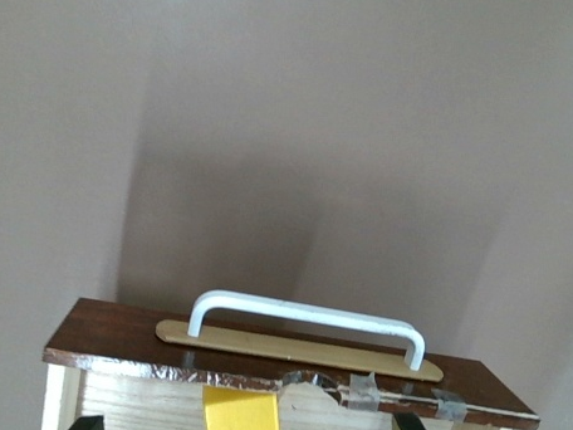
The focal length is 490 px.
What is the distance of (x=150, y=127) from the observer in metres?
0.41

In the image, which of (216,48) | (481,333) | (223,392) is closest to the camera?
(223,392)

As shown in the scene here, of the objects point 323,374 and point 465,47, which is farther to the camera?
point 465,47

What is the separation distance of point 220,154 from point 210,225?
0.07 meters

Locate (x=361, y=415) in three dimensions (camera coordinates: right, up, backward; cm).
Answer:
(6.0, -16.2, -38.4)

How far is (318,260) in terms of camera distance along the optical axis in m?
0.47

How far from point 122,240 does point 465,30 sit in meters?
0.35

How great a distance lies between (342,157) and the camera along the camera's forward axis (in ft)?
1.46

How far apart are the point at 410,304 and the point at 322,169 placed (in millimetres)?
172

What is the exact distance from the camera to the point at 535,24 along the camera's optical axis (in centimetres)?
43.2

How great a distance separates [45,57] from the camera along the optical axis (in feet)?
1.28

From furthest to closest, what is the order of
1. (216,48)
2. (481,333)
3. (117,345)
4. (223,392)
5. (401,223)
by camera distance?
(481,333) > (401,223) > (216,48) > (223,392) > (117,345)

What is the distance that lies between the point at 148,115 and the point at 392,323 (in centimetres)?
25.9

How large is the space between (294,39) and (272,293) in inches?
9.10

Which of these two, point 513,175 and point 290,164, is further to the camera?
point 513,175

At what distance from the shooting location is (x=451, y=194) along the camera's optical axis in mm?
468

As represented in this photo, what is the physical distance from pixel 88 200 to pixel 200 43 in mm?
165

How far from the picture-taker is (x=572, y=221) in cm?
49.3

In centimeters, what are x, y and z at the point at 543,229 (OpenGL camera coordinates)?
(25.9, -1.5, -49.1)

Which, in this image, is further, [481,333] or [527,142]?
[481,333]

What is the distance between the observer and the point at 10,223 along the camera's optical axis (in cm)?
42.1

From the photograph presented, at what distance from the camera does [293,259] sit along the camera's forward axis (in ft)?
1.53

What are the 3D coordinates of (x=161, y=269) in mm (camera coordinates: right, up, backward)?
(-117, -52, -453)
